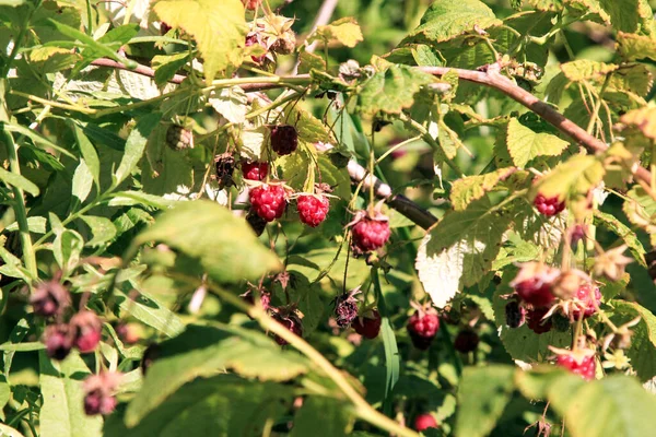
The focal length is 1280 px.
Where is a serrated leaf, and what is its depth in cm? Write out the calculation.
Location: (210, 362)
Edges: (144, 379), (302, 357)
Size in the image = √((302 − 144)² + (379 − 357)²) = 160 px
Actual size ≈ 6.6 cm
Distance from the camera = focal length × actual size ÷ size in the image = 1280 × 6.6 ÷ 160 = 52.8 cm
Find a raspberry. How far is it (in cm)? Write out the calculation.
Location: (578, 364)
Edges: (558, 356), (595, 369)
Size in the image = √((595 − 558)² + (369 − 356)²) = 39 px
Actual size ≈ 1.9 cm
Distance from the camera = focal length × actual size ÷ size in the image = 1280 × 1.9 ÷ 39 = 62.4 cm
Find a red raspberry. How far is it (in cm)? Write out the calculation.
Location: (86, 330)
Edges: (85, 310), (88, 352)
Size in the image = √((88 − 85)² + (352 − 310)²) = 42 px
Actual size ≈ 1.8 cm
Distance from the camera = focal length × actual size ÷ size in the image = 1280 × 1.8 ÷ 42 = 54.9 cm
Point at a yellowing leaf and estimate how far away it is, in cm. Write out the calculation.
Location: (530, 143)
Edges: (506, 139), (564, 149)
Size in the image = √((564 − 506)² + (149 − 139)²) = 59 px
Actual size ≈ 3.4 cm
Distance from the camera = focal length × actual size ÷ size in the image = 1280 × 3.4 ÷ 59 = 73.8 cm
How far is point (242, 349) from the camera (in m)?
0.53
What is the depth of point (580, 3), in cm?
77.0
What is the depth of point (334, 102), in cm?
75.9
